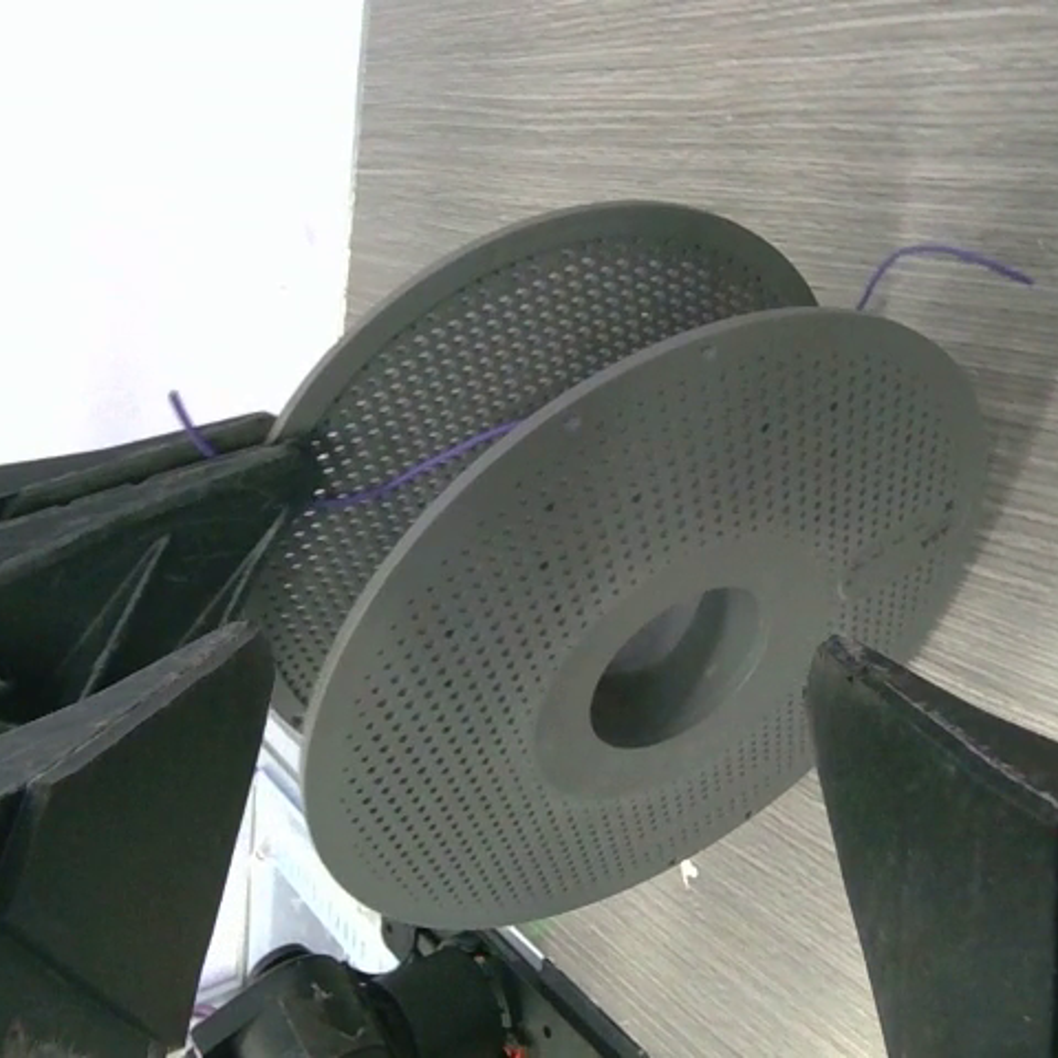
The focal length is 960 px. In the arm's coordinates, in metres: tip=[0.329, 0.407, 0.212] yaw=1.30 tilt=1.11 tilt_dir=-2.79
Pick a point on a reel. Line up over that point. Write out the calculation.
Reel: at (735, 466)
Going straight down, the gripper lands at: (1053, 577)
Error right in the picture ≈ -0.014 m
Error up in the picture ≈ 0.031 m
Picture right, in the arm's axes = (cos(yaw), sin(yaw)) = (cos(1.30), sin(1.30)) = (0.267, 0.964)
Picture up, in the arm's axes = (-sin(yaw), cos(yaw)) = (-0.964, 0.267)
Move = error right · picture right + error up · picture up = -0.014 · (0.267, 0.964) + 0.031 · (-0.964, 0.267) = (-0.034, -0.005) m
Goal = tip + move = (0.329, 0.407) + (-0.034, -0.005) = (0.295, 0.402) m
Distance to move = √((-0.034)² + (-0.005)²) = 0.034 m
Lined up to begin with (within 0.02 m)? 0.034 ≥ 0.02, so no
